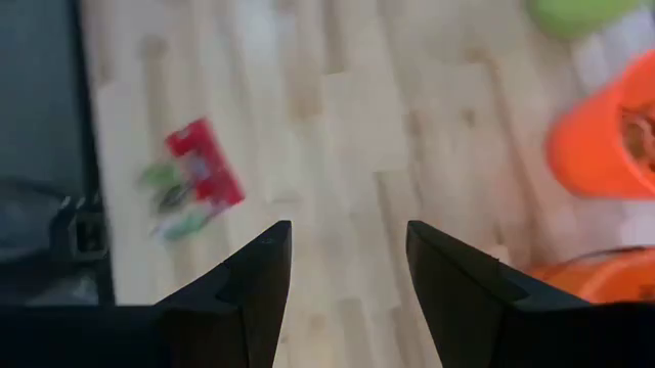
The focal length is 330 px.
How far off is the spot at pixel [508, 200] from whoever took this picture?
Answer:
Roughly 386 mm from the viewpoint.
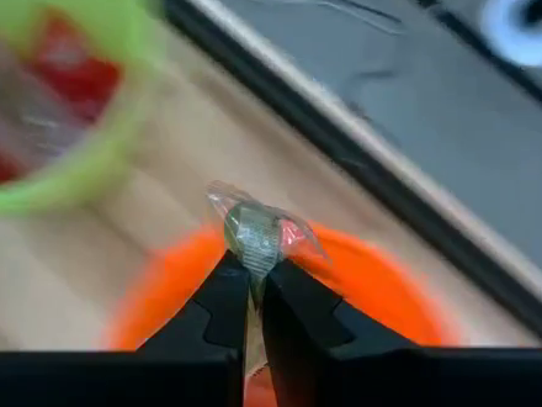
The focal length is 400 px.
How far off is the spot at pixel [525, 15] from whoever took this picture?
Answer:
Roughly 1547 mm from the viewpoint.
